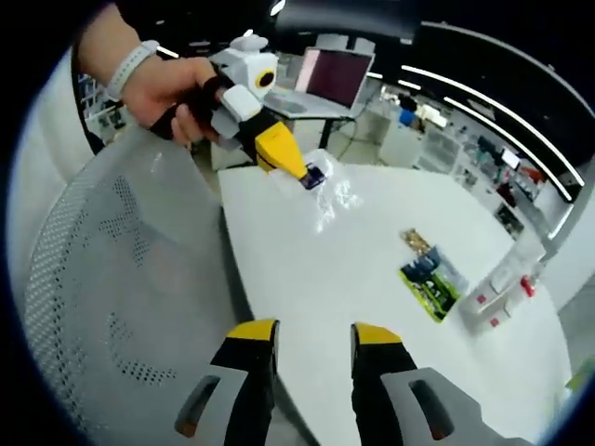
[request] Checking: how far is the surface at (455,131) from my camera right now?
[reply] roughly 382.7 centimeters
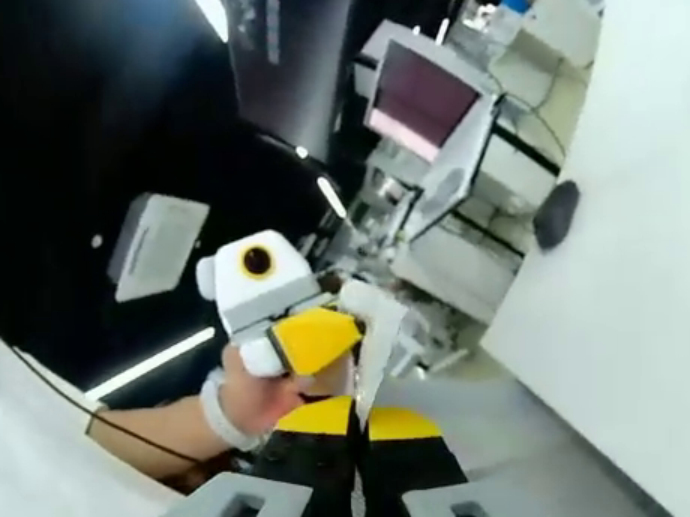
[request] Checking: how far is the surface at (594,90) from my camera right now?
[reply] roughly 35.7 centimeters
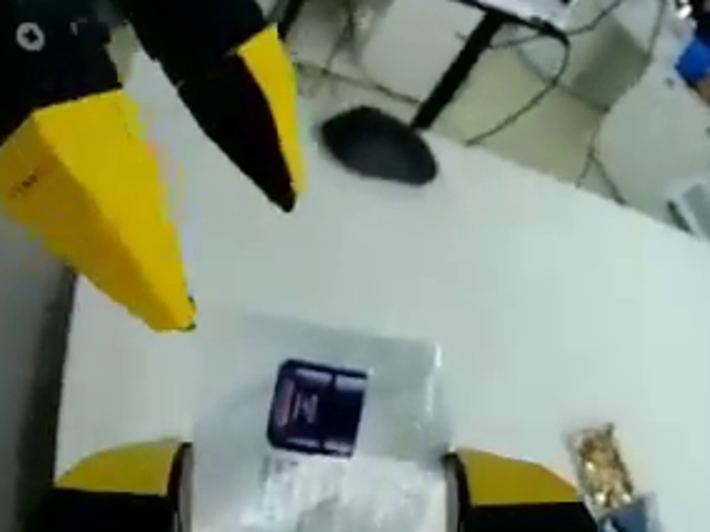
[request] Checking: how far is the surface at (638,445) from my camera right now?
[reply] roughly 36.5 centimeters
